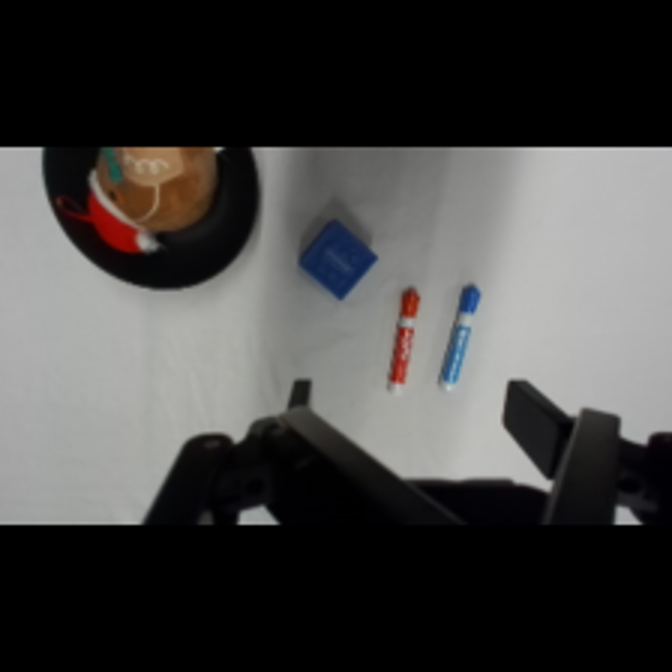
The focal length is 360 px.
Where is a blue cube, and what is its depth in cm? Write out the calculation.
Location: (337, 259)
Edges: (312, 237), (360, 278)
Apparent size = √((360 - 312)² + (278 - 237)²) = 63 px
Real size ≈ 6.0 cm
Distance from the camera = focal length · real size / apparent size = 360 · 6.0 / 63 = 34.3 cm
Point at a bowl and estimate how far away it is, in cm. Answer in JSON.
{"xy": [166, 265], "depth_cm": 35.5}
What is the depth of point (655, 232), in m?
0.425
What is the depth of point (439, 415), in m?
0.463
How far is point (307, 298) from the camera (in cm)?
40.9
